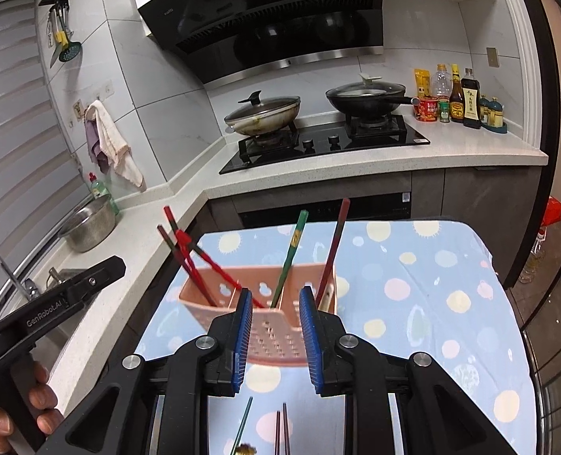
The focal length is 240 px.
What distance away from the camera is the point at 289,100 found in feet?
2.87

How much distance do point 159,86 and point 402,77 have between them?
109.8 centimetres

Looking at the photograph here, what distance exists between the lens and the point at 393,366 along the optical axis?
0.07 metres

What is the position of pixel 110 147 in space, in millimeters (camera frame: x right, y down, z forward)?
(-607, -293, 690)

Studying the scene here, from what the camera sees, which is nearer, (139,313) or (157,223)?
(139,313)

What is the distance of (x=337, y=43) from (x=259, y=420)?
1248mm

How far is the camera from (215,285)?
32.5cm

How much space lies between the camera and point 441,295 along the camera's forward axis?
0.33m

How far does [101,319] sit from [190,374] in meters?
0.50

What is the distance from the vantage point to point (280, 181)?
29.14 inches

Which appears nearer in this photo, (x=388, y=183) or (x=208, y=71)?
(x=388, y=183)

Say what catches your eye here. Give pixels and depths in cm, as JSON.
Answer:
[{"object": "pink perforated utensil basket", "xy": [274, 337], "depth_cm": 26.9}]

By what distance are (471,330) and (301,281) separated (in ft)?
0.92

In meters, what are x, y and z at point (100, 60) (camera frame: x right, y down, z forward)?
(-0.628, -0.604, 0.530)

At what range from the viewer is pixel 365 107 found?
762 mm

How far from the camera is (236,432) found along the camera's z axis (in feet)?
0.78

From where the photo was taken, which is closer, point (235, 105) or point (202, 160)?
point (202, 160)

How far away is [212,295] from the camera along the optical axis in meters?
0.33
